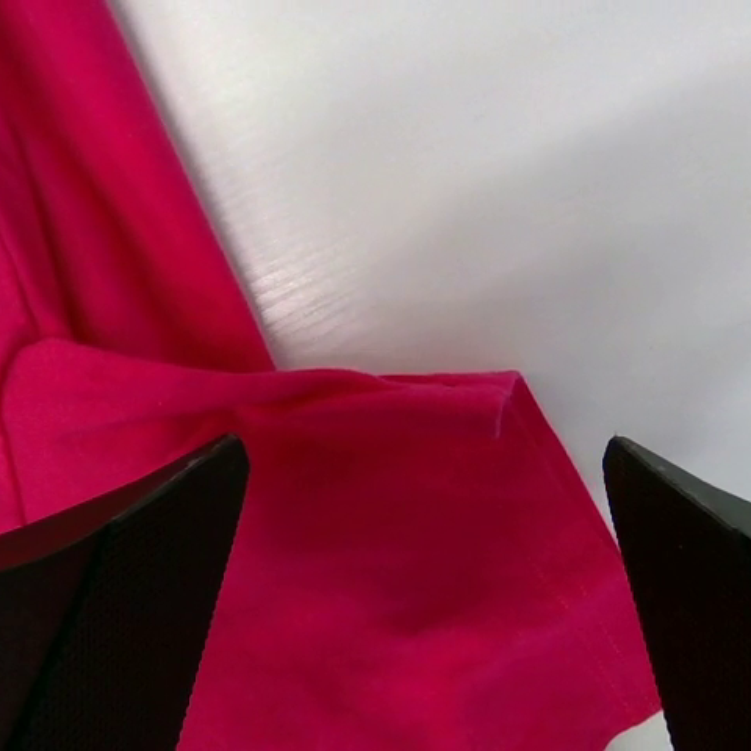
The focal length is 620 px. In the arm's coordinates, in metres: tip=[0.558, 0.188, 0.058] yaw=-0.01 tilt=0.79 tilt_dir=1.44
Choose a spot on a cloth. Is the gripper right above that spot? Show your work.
Cloth: at (424, 593)
Going straight down, the gripper lands at: (415, 436)
Gap right in the image ≈ 0.004 m
Gap up in the image ≈ -0.048 m
Image right, in the arm's axes = (cos(yaw), sin(yaw)) = (cos(-0.01), sin(-0.01)) = (1.000, -0.010)
Image up, in the arm's axes = (-sin(yaw), cos(yaw)) = (0.010, 1.000)
Move = gap right × image right + gap up × image up = 0.004 × (1.000, -0.010) + (-0.048) × (0.010, 1.000) = (0.004, -0.048) m
Goal = tip + move = (0.558, 0.188) + (0.004, -0.048) = (0.562, 0.140) m
Length of the move = √(0.004² + (-0.048)²) = 0.048 m
Lined up (within 0.02 m)? 0.048 ≥ 0.02, so no
